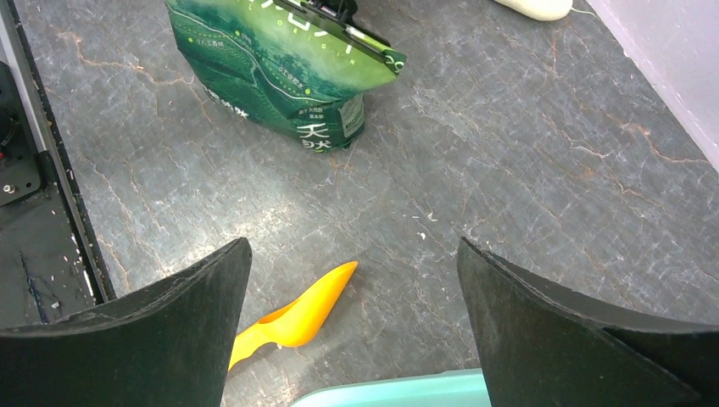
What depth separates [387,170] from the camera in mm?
446

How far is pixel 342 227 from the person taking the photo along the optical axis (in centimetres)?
43.3

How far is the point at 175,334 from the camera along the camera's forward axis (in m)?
0.088

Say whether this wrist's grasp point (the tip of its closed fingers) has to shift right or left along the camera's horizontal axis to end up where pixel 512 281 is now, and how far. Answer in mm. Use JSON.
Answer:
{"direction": "right", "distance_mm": 44}

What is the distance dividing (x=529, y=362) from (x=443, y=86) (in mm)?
430

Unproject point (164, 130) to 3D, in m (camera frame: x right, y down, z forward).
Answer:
(-0.249, -0.095, 0.466)

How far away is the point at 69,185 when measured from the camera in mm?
454

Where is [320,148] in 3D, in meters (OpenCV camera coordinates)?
(-0.045, -0.066, 0.435)

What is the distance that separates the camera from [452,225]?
1.409 feet

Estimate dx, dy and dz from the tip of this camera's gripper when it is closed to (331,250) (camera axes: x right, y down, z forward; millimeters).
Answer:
(-28, 36, 278)

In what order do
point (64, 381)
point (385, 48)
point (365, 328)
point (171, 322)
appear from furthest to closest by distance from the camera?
point (365, 328), point (385, 48), point (171, 322), point (64, 381)

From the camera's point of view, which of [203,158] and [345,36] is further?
[203,158]

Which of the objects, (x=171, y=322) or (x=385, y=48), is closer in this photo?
(x=171, y=322)

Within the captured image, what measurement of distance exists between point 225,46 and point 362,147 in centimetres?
18.8

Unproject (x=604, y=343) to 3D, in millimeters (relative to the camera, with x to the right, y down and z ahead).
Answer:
(42, 24, 61)

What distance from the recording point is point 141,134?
0.466 m

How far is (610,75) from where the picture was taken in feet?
1.523

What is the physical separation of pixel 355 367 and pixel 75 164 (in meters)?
0.428

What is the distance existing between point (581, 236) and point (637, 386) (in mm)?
424

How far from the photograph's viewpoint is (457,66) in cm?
47.3

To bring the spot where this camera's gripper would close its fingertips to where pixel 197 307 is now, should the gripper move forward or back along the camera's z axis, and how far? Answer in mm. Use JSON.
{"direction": "back", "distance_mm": 49}

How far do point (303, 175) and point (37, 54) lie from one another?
1.348ft

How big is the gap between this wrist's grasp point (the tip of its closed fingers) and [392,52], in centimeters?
19.8

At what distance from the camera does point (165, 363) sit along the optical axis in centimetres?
8.4

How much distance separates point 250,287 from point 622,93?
20.39 inches

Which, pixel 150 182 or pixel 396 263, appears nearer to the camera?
pixel 396 263

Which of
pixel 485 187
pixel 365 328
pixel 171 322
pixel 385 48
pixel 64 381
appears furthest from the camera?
pixel 485 187
